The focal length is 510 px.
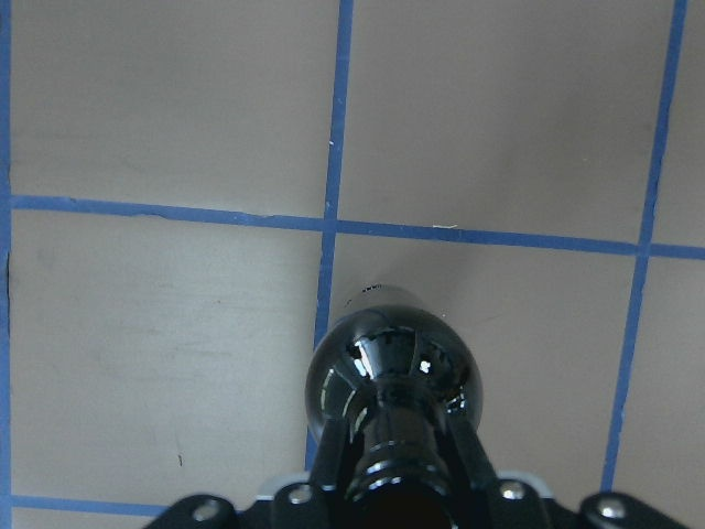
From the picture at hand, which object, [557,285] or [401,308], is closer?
[401,308]

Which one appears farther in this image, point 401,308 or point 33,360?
point 33,360

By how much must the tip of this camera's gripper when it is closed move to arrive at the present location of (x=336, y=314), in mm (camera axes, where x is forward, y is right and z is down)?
(230, -28, -19)

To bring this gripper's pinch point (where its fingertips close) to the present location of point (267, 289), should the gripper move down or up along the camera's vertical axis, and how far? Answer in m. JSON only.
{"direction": "up", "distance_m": 0.039}

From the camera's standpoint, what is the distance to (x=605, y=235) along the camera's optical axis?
388 millimetres

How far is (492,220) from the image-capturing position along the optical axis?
0.39 metres

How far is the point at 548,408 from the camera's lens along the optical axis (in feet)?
1.33

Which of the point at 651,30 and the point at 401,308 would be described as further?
the point at 651,30

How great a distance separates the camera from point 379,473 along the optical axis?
0.12 m

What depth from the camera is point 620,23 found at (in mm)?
369

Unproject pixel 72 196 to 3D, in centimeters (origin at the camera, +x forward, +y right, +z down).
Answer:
(37.5, -21.0, -4.9)

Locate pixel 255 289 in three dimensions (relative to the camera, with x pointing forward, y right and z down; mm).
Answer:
(387, -78, 20)

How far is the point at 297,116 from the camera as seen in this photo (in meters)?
0.37

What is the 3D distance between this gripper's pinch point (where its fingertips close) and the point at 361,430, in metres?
0.02

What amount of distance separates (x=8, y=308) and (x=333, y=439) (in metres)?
0.35

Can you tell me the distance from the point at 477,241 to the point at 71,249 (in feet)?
1.00

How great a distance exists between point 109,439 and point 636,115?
0.47 metres

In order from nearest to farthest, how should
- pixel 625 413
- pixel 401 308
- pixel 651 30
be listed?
pixel 401 308 → pixel 651 30 → pixel 625 413

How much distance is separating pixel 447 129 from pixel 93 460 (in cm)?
37.5

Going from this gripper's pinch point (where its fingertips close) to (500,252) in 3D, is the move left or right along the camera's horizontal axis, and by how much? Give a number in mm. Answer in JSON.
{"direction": "right", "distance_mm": 97}

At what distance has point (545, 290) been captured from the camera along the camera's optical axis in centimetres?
39.3

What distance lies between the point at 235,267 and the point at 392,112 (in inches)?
6.45

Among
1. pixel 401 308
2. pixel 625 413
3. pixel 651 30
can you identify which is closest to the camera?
pixel 401 308

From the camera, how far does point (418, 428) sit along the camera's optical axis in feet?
0.46

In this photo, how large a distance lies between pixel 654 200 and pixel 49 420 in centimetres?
49.7

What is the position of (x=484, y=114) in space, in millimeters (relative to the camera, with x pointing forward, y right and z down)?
(375, 93, -110)

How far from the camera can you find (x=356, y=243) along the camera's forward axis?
38.4 cm
